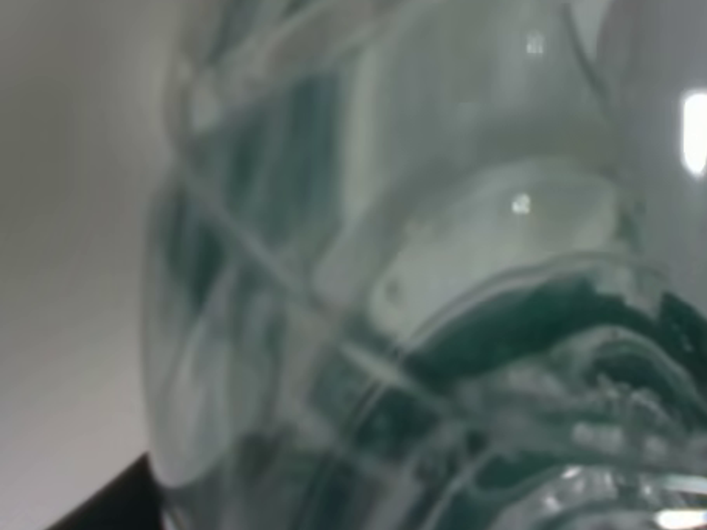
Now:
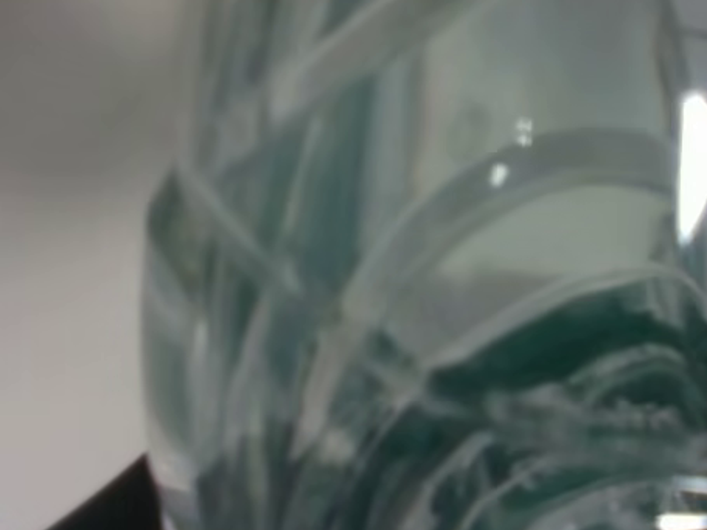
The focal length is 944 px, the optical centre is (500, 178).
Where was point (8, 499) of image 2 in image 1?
out of view
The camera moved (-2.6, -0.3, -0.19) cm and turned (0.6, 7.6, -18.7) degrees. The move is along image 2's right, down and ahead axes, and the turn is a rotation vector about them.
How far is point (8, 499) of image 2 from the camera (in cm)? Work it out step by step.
In image 1: out of view, so can't triangulate
Depth ≈ 18.1 cm
